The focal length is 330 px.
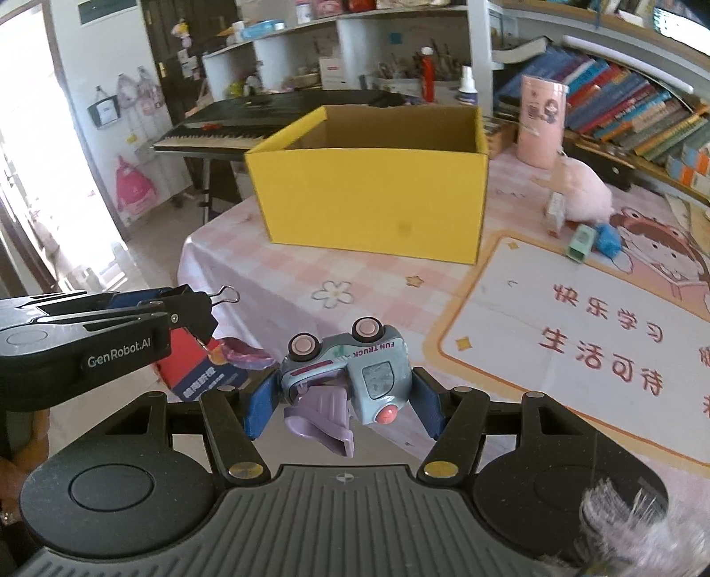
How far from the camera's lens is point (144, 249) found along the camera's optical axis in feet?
6.579

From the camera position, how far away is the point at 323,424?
114mm

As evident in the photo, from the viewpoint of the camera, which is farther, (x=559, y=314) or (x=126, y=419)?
(x=559, y=314)

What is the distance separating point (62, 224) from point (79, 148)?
77.5 cm

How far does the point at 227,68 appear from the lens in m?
1.174

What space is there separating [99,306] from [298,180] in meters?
0.222

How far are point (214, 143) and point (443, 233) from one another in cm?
77.4

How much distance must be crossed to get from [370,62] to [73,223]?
8.640 feet

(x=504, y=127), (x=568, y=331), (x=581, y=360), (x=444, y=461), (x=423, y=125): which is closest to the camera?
(x=444, y=461)

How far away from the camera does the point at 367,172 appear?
28.4 centimetres

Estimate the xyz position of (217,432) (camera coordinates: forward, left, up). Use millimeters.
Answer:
(68, 29, -32)

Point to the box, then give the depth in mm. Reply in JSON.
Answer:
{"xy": [373, 199], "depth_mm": 302}

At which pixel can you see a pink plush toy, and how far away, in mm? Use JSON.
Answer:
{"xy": [581, 191], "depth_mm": 296}

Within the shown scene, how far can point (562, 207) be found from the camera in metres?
0.302

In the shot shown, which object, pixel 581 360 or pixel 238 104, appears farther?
pixel 238 104

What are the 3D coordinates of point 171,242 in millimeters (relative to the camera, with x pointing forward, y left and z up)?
(1996, 1143, 350)

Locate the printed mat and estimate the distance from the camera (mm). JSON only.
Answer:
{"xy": [577, 337], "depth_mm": 234}

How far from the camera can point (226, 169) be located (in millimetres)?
1870

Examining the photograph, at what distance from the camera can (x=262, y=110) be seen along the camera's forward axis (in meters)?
0.868

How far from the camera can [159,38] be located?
59.83 inches

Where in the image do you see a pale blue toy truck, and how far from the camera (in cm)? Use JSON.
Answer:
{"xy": [356, 361], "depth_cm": 12.5}
